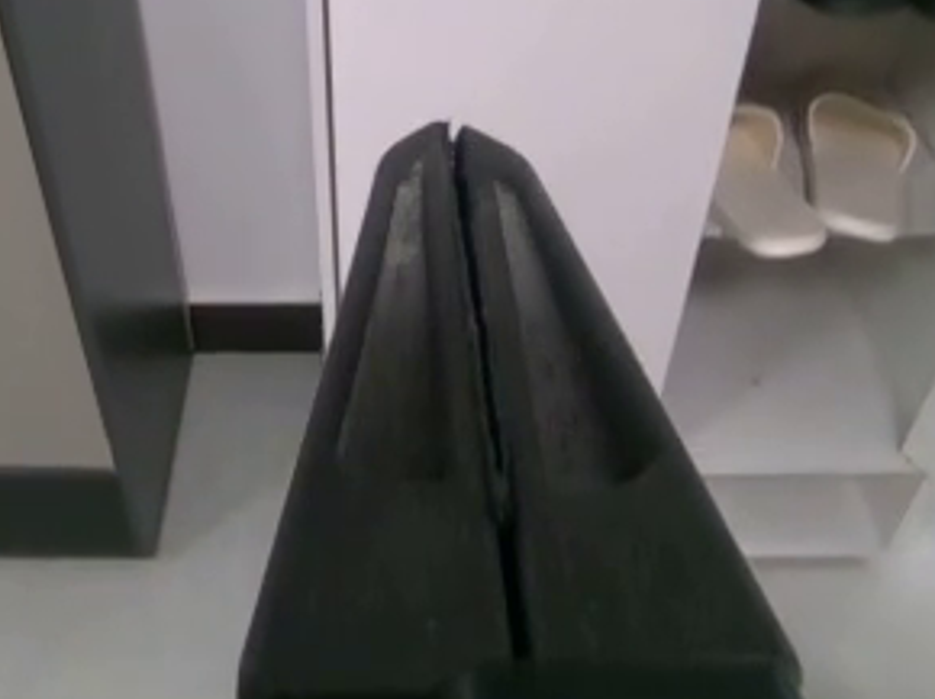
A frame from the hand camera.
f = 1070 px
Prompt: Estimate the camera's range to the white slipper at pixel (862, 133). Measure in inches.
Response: 31.7 in

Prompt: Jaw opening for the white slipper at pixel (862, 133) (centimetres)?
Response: 7.3 cm

